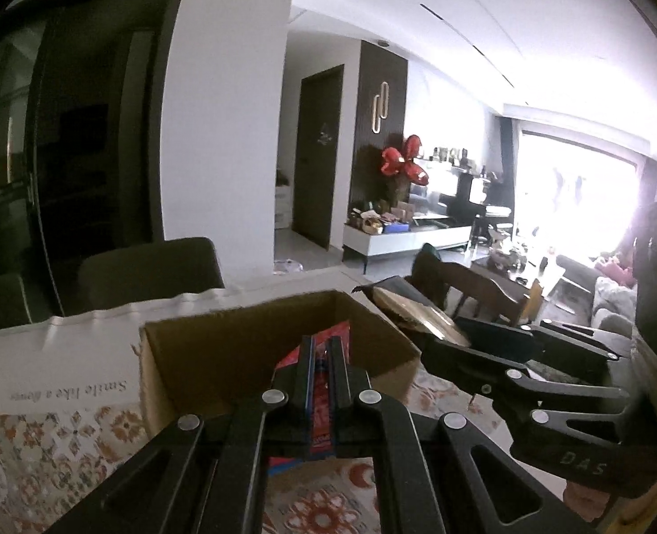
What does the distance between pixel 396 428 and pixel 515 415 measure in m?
0.055

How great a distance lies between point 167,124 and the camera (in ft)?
3.107

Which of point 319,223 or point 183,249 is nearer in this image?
point 183,249

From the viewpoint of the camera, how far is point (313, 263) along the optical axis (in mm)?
2728

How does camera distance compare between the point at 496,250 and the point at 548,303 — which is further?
the point at 548,303

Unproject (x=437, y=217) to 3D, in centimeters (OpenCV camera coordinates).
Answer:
(144.8, -65.5, 339.1)

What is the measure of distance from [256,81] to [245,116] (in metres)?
0.198

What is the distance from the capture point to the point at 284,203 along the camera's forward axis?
11.687 feet

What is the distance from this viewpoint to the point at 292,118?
10.717 ft

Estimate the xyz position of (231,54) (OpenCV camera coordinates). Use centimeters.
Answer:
(-45.3, -102.5, 96.1)

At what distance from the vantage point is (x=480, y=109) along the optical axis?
3242 millimetres

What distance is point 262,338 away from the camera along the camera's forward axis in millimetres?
295

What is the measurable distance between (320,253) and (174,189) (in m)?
2.007

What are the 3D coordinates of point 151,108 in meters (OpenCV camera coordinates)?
(-0.769, -0.708, 0.867)

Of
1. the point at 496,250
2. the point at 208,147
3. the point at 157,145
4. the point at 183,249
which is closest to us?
the point at 183,249

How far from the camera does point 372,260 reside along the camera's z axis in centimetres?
257.6

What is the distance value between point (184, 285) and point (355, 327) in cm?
46.2

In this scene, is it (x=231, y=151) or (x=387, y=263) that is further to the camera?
(x=387, y=263)

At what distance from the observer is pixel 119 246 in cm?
116.0

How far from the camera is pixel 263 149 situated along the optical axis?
127.2cm

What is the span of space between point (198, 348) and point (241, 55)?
4.480 ft

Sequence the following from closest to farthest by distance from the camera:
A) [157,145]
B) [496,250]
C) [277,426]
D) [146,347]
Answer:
[277,426] < [146,347] < [157,145] < [496,250]

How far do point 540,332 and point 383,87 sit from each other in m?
2.806
